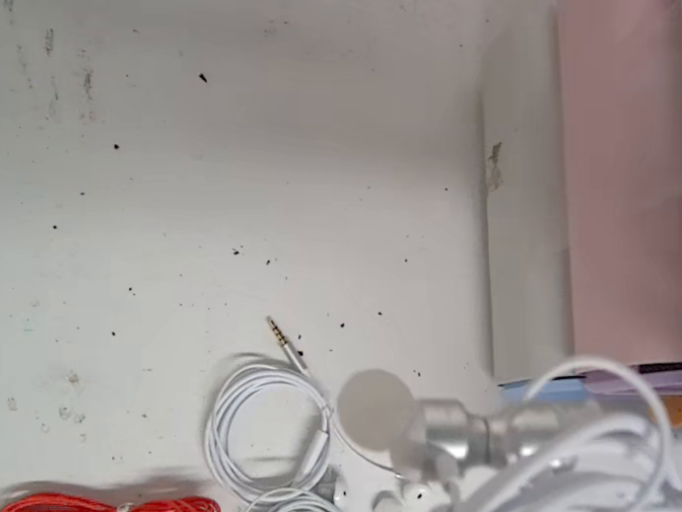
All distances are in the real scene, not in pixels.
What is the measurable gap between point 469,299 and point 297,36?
0.175 m

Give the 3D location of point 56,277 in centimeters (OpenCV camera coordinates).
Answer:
(-13.5, 1.2, 32.8)

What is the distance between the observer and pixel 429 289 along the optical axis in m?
0.386

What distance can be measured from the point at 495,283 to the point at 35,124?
251 mm

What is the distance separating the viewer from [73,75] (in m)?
0.356

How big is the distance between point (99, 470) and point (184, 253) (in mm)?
108

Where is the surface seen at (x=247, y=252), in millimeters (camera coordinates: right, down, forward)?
(-48, 0, 359)

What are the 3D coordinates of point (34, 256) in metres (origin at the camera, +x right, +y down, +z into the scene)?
(-0.145, 0.002, 0.328)

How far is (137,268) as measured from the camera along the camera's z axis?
340mm

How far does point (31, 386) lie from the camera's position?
0.312 meters

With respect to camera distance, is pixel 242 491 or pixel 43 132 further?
pixel 43 132

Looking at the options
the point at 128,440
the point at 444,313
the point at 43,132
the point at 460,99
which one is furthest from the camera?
the point at 460,99

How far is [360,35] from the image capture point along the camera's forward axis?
0.414 meters

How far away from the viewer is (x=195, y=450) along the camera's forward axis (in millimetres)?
326

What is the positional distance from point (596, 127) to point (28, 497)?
0.298 meters

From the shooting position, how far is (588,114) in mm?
309

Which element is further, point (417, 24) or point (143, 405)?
point (417, 24)

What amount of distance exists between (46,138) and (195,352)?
0.400 feet

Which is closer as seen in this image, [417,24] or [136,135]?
[136,135]

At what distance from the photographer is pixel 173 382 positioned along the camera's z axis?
33.1 centimetres

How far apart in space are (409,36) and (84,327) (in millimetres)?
250

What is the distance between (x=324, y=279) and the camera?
0.368 m

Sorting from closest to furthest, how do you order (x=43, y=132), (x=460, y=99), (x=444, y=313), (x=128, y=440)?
(x=128, y=440) → (x=43, y=132) → (x=444, y=313) → (x=460, y=99)
